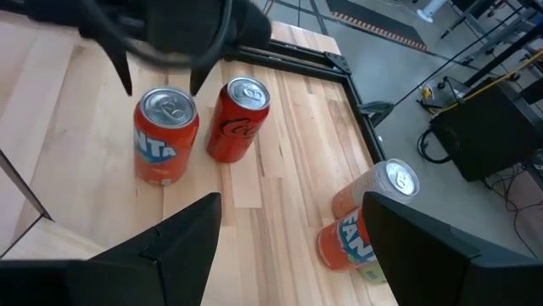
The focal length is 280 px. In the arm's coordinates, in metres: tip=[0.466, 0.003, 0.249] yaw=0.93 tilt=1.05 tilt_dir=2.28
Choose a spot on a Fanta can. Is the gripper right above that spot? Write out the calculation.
Fanta can: pixel (165, 135)
Going straight down, the gripper lands at: (193, 304)
Offset right in the image ≈ -0.067 m
Offset up in the image ≈ 0.131 m
Image right, in the arm's axes = (cos(yaw), sin(yaw)) = (cos(0.93), sin(0.93)) = (0.598, 0.802)
Image up, in the arm's axes = (-sin(yaw), cos(yaw)) = (-0.802, 0.598)
Move = offset right × image right + offset up × image up = -0.067 × (0.598, 0.802) + 0.131 × (-0.802, 0.598) = (-0.145, 0.025) m
Goal = tip + move = (0.466, 0.003) + (-0.145, 0.025) = (0.321, 0.028) m
Length of the move = √((-0.145)² + 0.025²) = 0.147 m
Lined up (within 0.02 m)? 0.147 ≥ 0.02, so no
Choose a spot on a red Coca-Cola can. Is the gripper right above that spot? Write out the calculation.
Red Coca-Cola can: pixel (237, 119)
Going straight down, the gripper lands at: (193, 304)
Offset right in the image ≈ 0.003 m
Offset up in the image ≈ 0.181 m
Image right, in the arm's axes = (cos(yaw), sin(yaw)) = (cos(0.93), sin(0.93)) = (0.598, 0.802)
Image up, in the arm's axes = (-sin(yaw), cos(yaw)) = (-0.802, 0.598)
Move = offset right × image right + offset up × image up = 0.003 × (0.598, 0.802) + 0.181 × (-0.802, 0.598) = (-0.143, 0.111) m
Goal = tip + move = (0.466, 0.003) + (-0.143, 0.111) = (0.323, 0.114) m
Length of the move = √((-0.143)² + 0.111²) = 0.181 m
Lined up (within 0.02 m)? 0.181 ≥ 0.02, so no
